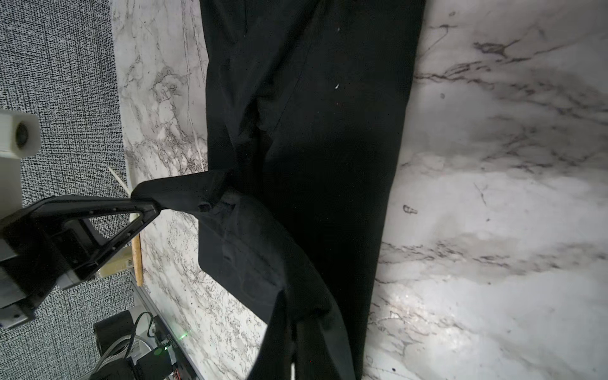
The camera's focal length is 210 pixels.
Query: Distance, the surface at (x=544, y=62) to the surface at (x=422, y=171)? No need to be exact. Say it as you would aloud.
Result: Seven centimetres.
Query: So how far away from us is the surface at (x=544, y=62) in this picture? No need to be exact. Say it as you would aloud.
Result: Ten centimetres.
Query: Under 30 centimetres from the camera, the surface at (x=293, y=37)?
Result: Yes.
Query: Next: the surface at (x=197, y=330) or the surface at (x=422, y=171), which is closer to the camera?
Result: The surface at (x=422, y=171).
